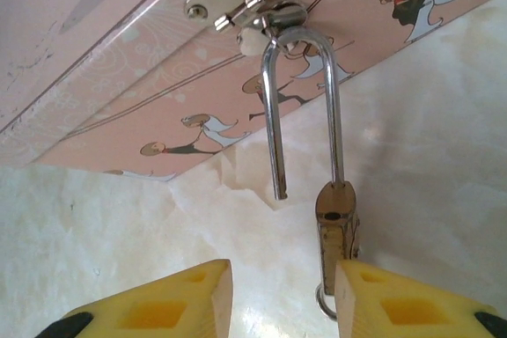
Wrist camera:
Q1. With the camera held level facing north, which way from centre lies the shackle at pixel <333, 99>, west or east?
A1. East

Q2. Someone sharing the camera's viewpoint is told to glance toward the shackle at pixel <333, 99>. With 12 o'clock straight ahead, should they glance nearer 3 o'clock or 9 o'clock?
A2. 3 o'clock

